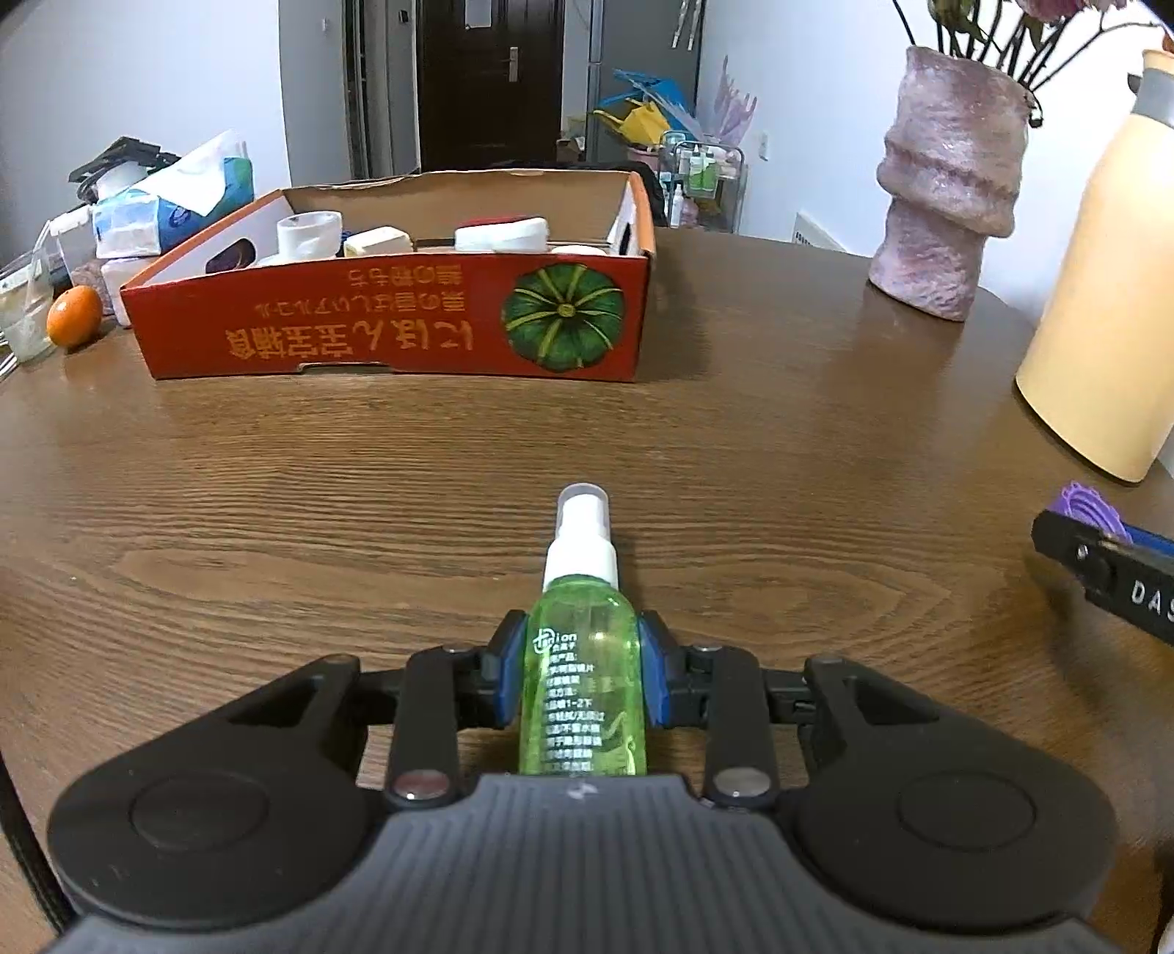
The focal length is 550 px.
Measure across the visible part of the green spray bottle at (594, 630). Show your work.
Real size: about 2.7 cm
Opposite edges: (527, 630), (638, 630)
Apparent size = 638 - 527 = 111 px
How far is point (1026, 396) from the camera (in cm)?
29.8
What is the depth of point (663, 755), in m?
0.140
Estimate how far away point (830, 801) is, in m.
0.053
